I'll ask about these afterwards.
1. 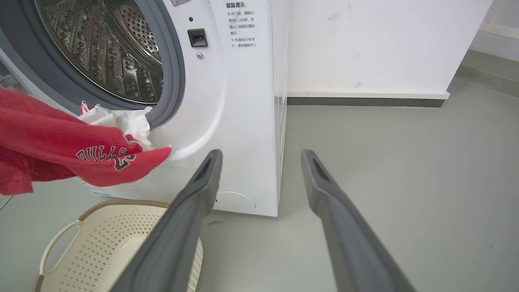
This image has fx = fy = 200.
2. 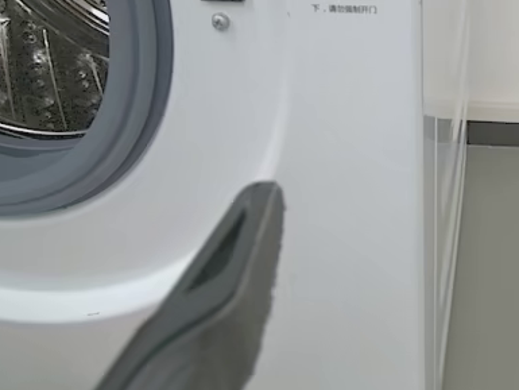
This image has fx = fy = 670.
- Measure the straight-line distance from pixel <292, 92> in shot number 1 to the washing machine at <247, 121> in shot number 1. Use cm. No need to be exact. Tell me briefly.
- approx 67 cm
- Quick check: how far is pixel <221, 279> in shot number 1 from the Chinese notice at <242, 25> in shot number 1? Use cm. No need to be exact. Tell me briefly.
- Close to 54 cm.
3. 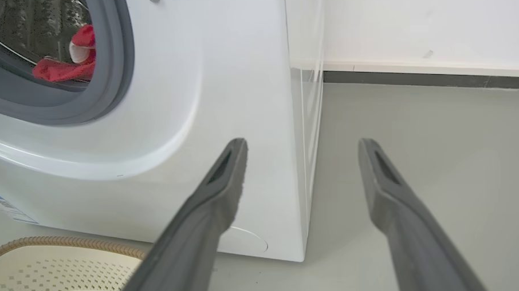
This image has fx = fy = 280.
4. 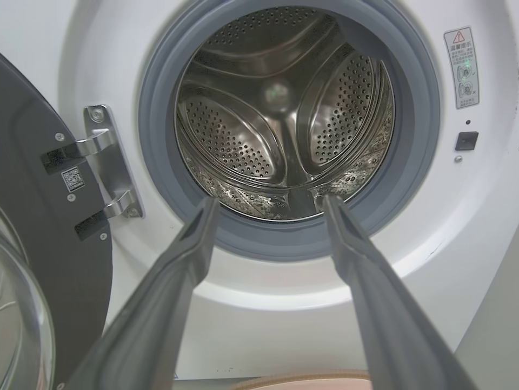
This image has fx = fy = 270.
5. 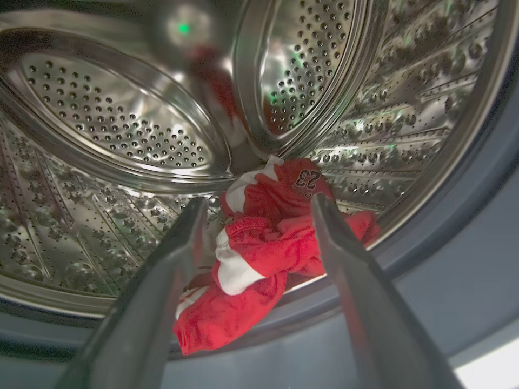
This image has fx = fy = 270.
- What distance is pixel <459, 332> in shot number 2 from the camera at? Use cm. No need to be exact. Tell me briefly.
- I'd estimate 74 cm.
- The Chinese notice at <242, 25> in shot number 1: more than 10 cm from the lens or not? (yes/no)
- Yes
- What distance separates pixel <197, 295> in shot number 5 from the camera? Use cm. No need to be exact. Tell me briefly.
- Estimated at 21 cm.
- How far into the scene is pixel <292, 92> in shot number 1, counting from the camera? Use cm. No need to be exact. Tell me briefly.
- The depth is 94 cm.
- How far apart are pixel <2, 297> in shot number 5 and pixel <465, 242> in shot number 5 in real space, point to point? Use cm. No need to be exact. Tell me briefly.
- Straight line: 28 cm.
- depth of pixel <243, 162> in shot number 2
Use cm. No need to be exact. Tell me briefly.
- 40 cm, roughly.
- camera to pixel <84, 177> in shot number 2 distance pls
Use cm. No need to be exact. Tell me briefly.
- The camera is 45 cm from pixel <84, 177> in shot number 2.
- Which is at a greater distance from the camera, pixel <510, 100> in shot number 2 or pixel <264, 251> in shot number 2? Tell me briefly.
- pixel <510, 100> in shot number 2
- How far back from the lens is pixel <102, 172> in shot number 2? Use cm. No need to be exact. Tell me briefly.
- Estimated at 44 cm.
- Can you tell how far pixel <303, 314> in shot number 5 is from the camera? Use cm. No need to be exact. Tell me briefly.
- That's 22 cm.
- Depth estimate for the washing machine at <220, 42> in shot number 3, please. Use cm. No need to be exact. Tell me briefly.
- Its depth is about 22 cm.
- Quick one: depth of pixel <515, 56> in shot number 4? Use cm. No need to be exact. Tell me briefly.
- 23 cm or so.
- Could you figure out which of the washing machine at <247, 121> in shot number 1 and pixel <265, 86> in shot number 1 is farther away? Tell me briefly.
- The more distant is the washing machine at <247, 121> in shot number 1.
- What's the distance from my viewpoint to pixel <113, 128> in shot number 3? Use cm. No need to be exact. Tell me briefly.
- The camera is 36 cm from pixel <113, 128> in shot number 3.
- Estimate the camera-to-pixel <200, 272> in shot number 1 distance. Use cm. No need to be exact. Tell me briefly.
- Around 50 cm.
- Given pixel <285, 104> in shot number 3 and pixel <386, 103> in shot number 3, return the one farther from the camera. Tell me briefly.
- I'd go with pixel <386, 103> in shot number 3.
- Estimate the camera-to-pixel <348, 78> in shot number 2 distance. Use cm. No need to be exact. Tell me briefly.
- Somewhere near 32 cm.
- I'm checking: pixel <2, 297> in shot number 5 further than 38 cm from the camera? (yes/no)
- No
